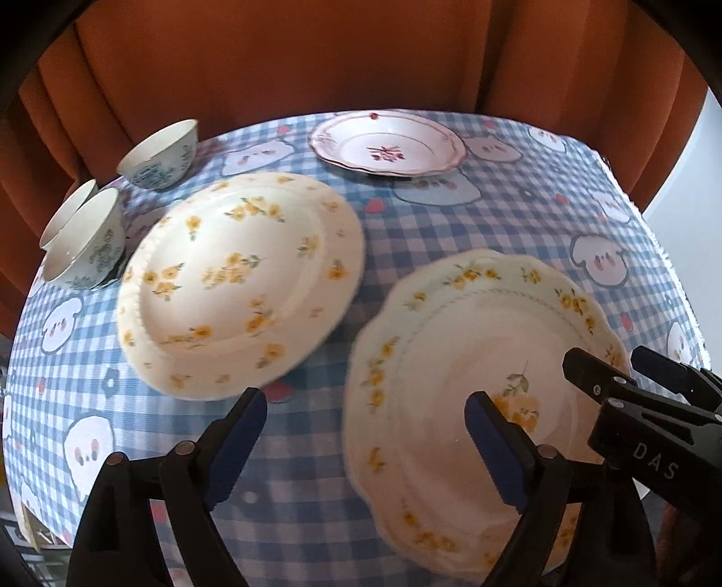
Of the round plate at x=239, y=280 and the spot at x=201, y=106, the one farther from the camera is the spot at x=201, y=106.
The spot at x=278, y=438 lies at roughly 15 centimetres from the camera.
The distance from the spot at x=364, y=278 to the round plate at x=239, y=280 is 10 centimetres.
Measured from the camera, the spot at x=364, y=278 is 21 centimetres away.
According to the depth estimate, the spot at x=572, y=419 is 14 centimetres from the camera.
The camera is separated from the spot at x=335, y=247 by 18 centimetres.
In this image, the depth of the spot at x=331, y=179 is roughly 27 centimetres.
